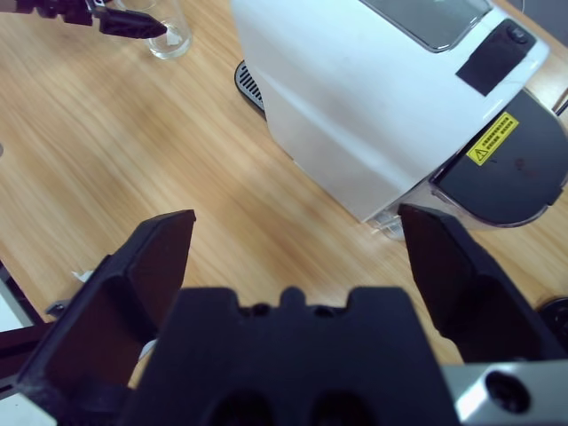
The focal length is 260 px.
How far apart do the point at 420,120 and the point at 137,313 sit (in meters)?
0.167

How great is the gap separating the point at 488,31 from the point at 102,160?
0.433m

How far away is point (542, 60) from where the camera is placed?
131 millimetres

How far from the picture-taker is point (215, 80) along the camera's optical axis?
0.380 meters

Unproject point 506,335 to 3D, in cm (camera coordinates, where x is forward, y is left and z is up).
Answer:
(6.5, -5.4, -2.8)

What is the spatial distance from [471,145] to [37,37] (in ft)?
2.069

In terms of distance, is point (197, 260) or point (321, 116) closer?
point (321, 116)

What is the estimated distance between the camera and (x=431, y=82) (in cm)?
14.1

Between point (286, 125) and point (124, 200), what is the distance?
0.242 metres

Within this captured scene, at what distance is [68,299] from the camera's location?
1.025 ft

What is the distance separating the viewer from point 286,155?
1.178 ft

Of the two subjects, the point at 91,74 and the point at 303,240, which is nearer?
the point at 303,240

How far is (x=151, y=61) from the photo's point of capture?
0.387 metres

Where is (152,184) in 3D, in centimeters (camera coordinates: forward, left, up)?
(35.7, 18.9, 5.6)

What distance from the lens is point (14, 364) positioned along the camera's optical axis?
199 millimetres

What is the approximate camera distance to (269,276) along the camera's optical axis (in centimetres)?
33.4

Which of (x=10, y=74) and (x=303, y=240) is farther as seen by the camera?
(x=10, y=74)
